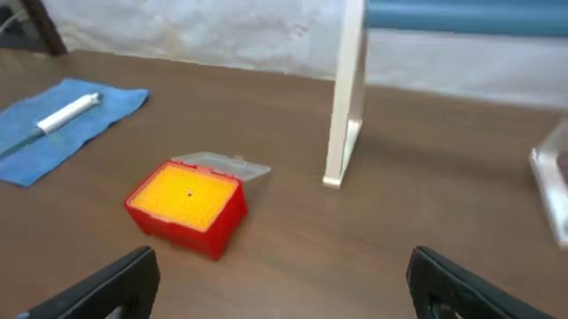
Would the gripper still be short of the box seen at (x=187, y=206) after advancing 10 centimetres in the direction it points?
yes

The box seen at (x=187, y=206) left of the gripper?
yes

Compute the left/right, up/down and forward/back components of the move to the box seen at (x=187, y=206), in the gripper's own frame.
11.6 centimetres left / 13.3 centimetres down / 20.6 centimetres forward

